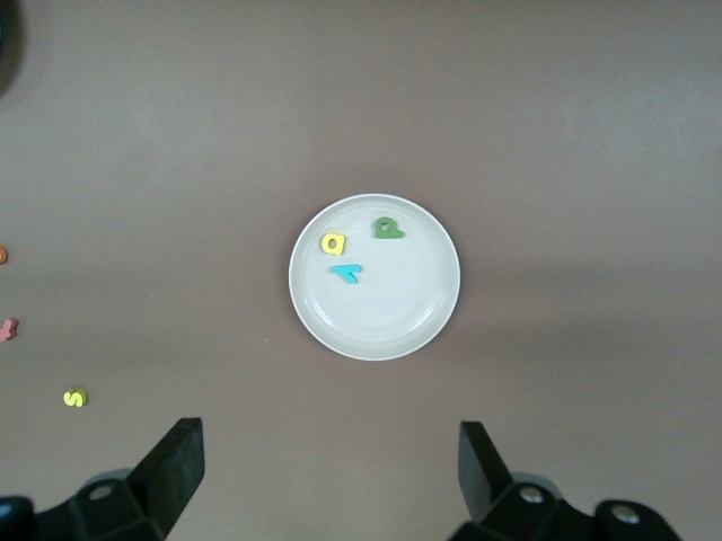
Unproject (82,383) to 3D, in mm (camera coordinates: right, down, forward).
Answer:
(-370, 147, 569)

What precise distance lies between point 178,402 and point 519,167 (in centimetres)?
51.9

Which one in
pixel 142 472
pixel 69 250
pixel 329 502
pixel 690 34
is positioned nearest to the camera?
pixel 142 472

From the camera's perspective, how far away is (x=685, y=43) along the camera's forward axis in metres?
0.470

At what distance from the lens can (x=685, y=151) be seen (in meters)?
0.492

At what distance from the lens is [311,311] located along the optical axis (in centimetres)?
52.7

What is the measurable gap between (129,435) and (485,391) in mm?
477

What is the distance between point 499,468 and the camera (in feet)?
0.382

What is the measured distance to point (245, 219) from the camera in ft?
1.708

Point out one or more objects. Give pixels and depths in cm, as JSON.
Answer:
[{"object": "beige plate", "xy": [389, 321], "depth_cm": 53.6}]

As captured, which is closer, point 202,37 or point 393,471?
point 202,37

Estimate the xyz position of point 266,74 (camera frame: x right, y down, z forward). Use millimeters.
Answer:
(-109, -222, 487)

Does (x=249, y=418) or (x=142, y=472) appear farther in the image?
(x=249, y=418)

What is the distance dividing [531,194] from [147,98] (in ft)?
1.497

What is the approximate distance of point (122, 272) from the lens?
53.6 cm

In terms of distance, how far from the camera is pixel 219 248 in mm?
528

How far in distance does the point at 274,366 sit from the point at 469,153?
353 millimetres

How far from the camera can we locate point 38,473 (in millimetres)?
599
